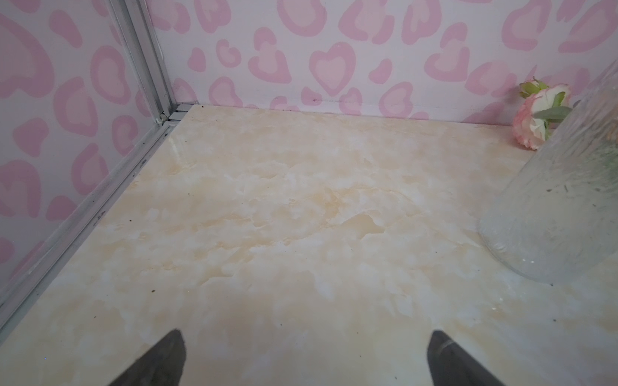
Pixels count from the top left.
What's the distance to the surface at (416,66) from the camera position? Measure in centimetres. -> 40.1 cm, roughly.
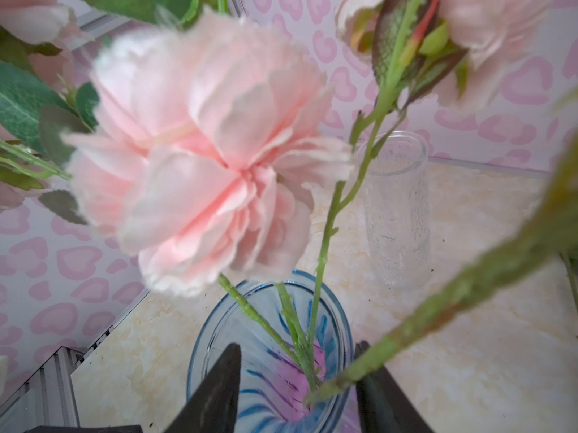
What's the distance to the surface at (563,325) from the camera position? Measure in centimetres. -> 25.8 cm, roughly.
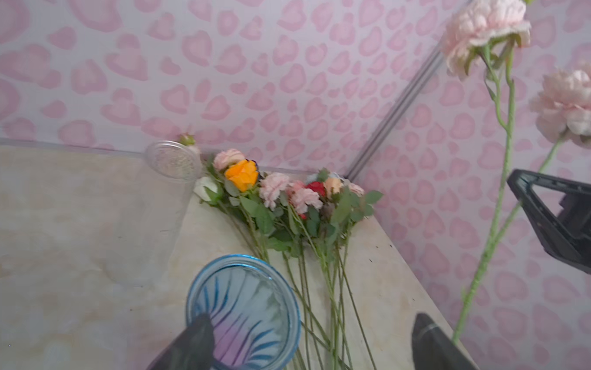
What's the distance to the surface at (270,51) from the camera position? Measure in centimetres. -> 61.7 cm, roughly.
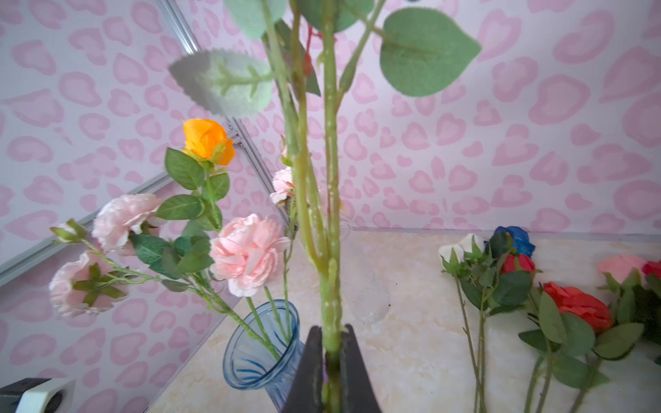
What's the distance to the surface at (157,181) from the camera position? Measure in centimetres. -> 61.4 cm, roughly.
